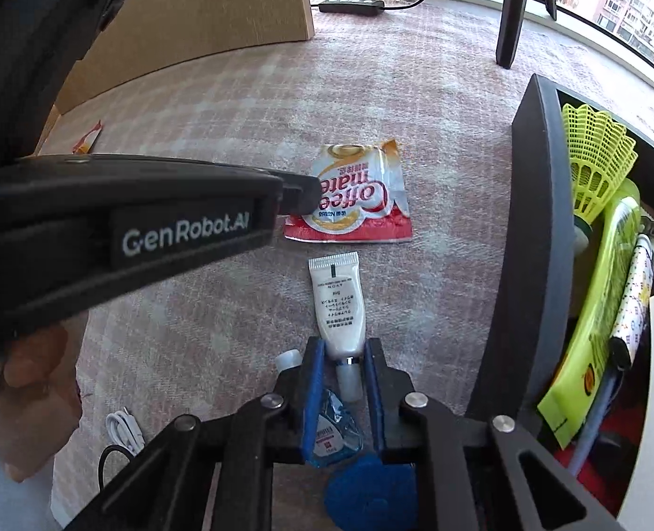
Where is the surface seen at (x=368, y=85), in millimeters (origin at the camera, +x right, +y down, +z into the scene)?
(26, -124, 169)

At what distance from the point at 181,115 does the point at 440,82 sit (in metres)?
0.21

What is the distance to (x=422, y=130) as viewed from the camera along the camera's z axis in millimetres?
153

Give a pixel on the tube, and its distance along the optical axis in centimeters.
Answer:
(338, 310), 12.9 centimeters

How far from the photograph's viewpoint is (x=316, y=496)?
0.11m

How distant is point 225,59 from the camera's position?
217 mm

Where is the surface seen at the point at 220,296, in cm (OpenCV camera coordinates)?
(-5.8, 1.7, 14.8)

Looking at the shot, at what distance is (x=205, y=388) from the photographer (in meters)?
0.14

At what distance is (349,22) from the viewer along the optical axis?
0.662ft

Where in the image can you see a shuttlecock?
[594,158]

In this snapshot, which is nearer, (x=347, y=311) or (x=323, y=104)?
(x=347, y=311)

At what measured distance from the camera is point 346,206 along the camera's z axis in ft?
0.46

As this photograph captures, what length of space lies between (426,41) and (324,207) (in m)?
0.18

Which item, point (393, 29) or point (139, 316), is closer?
point (139, 316)

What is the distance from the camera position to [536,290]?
8.2cm

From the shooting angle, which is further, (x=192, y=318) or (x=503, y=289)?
(x=192, y=318)

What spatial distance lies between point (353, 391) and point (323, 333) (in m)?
0.03

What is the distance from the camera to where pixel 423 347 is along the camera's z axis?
0.402 ft

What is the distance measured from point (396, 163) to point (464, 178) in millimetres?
39
